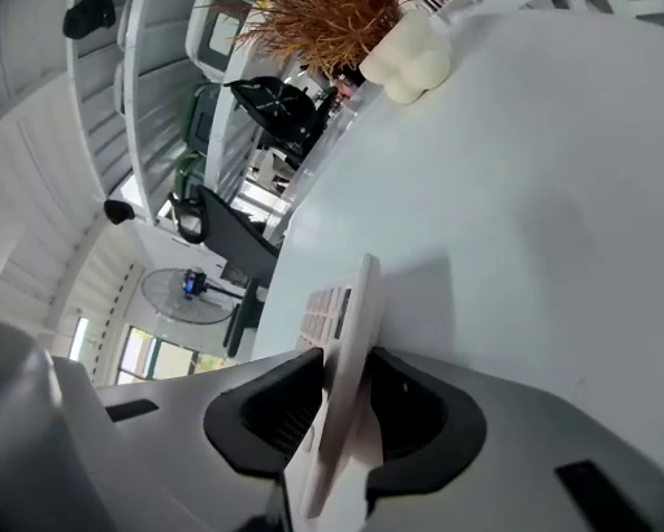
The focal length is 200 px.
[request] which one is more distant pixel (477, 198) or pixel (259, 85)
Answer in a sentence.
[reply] Between pixel (477, 198) and pixel (259, 85), the object deeper in the scene is pixel (259, 85).
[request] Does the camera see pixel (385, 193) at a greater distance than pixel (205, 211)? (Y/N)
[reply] N
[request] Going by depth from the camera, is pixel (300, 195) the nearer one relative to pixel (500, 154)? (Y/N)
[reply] N
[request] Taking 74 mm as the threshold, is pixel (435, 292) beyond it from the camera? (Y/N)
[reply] Y
